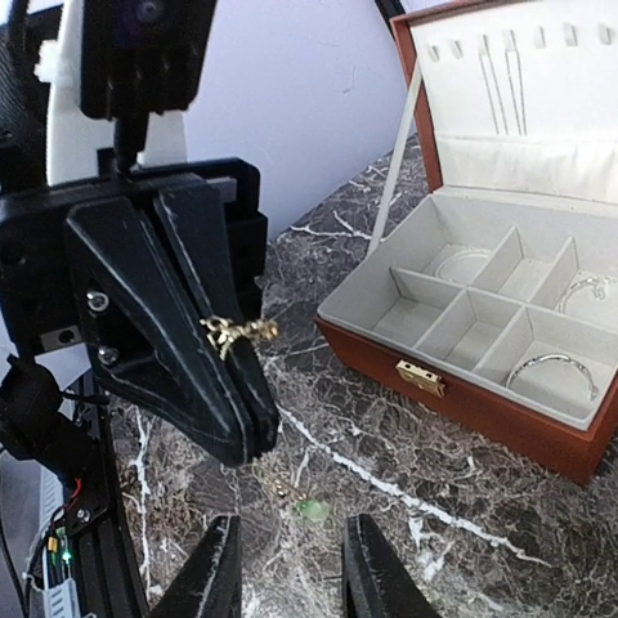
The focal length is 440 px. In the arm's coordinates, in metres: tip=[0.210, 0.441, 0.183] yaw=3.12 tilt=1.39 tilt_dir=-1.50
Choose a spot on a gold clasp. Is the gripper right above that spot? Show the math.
Gold clasp: pixel (426, 380)
Spot straight below the gripper: below the image
Error right in the image ≈ 0.030 m
Error up in the image ≈ 0.138 m
Image right, in the arm's axes = (cos(yaw), sin(yaw)) = (cos(3.12), sin(3.12)) = (-1.000, 0.022)
Image up, in the arm's axes = (-sin(yaw), cos(yaw)) = (-0.022, -1.000)
Move = error right * image right + error up * image up = 0.030 * (-1.000, 0.022) + 0.138 * (-0.022, -1.000) = (-0.033, -0.137) m
Goal = tip + move = (0.210, 0.441) + (-0.033, -0.137) = (0.177, 0.304) m
Length of the move = sqrt((-0.033)^2 + (-0.137)^2) = 0.141 m
Lined up (within 0.02 m)? 0.141 >= 0.02, so no
